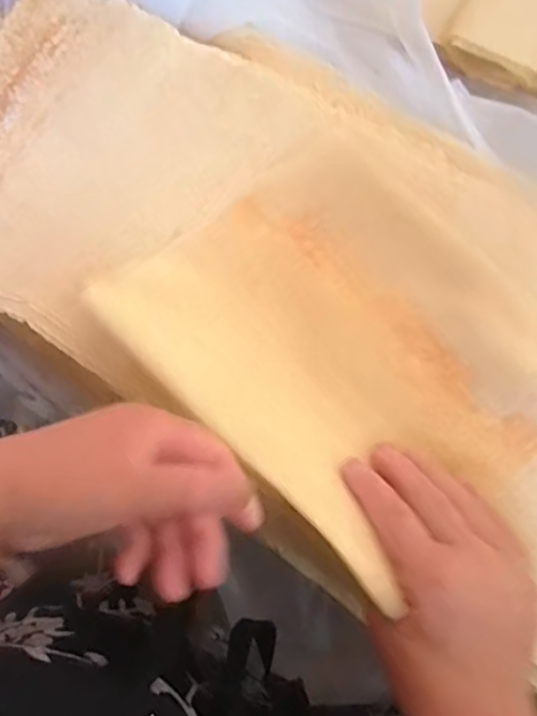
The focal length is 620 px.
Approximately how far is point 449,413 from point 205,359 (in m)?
0.159

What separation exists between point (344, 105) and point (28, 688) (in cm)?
44.6

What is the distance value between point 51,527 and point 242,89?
36.8 centimetres

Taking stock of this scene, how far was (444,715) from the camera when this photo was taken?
29.4cm

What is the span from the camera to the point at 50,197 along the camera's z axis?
0.482 meters

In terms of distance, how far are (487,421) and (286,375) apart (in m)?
0.130

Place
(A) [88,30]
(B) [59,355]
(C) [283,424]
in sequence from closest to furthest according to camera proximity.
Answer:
(C) [283,424] → (A) [88,30] → (B) [59,355]

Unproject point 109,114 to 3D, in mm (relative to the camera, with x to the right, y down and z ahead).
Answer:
(-129, -197, 502)

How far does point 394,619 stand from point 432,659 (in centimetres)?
2.5

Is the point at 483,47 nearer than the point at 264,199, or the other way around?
the point at 264,199

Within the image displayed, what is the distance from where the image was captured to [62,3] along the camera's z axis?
0.535 meters

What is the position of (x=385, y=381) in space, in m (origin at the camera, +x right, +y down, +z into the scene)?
(0.076, 0.016, 0.405)

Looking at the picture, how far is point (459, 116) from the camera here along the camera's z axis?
580mm

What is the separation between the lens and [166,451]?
0.313 metres

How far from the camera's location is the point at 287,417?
38.2 centimetres

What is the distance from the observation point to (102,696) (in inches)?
12.04

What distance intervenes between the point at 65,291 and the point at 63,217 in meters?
0.070

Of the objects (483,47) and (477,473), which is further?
(483,47)

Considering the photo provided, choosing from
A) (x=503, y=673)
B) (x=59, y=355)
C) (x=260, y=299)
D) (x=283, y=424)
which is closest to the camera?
(x=503, y=673)

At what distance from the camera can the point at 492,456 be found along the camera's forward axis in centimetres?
38.4

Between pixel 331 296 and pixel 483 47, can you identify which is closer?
pixel 331 296

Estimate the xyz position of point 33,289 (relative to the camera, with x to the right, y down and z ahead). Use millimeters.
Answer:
(-170, -49, 442)

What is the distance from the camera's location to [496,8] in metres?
0.639
